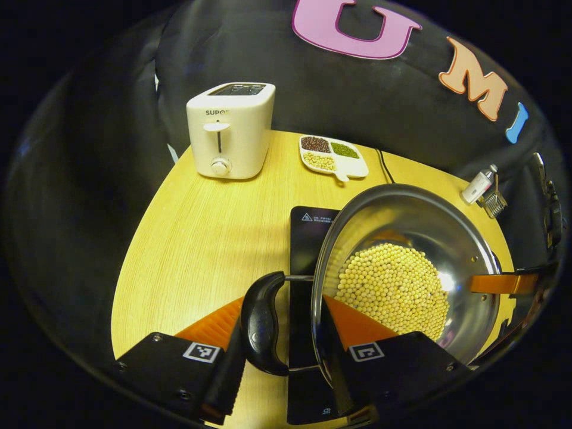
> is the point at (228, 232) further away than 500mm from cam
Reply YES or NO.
NO
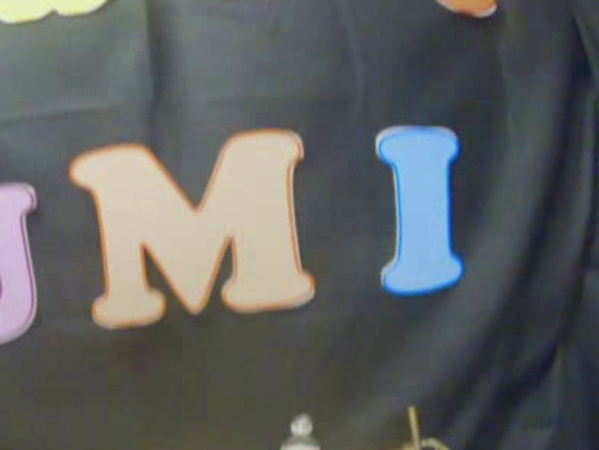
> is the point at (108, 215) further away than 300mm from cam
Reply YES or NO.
YES
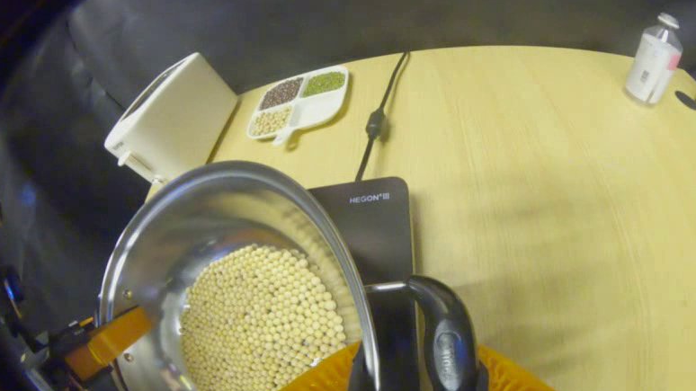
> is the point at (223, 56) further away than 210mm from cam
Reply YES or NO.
YES
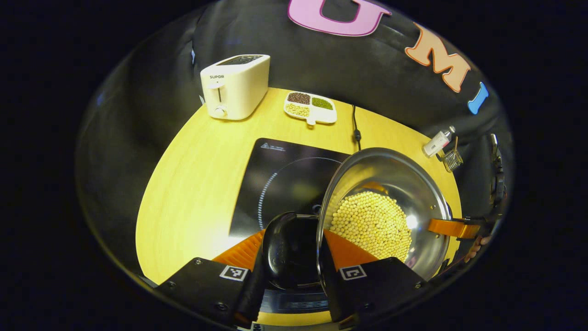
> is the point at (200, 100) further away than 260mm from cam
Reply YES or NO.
YES
